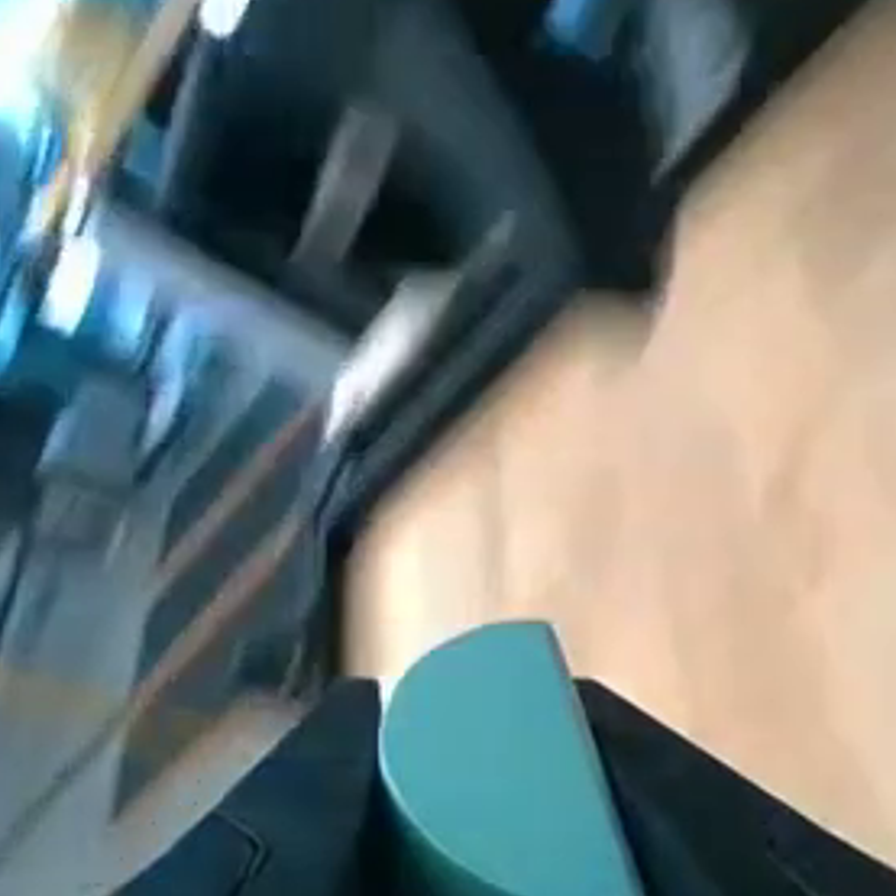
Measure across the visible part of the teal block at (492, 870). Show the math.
Actual size ≈ 1.8 cm
Edges: (396, 870), (635, 870)
Apparent size = 635 - 396 = 239 px
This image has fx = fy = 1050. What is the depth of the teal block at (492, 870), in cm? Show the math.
Depth = focal length × actual size / apparent size = 1050 × 1.8 / 239 = 7.9 cm
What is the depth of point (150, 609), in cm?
391.4
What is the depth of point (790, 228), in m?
0.407
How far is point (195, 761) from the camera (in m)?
2.949
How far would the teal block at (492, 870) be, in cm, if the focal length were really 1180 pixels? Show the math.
Depth = focal length × actual size / apparent size = 1180 × 1.8 / 239 = 8.9 cm
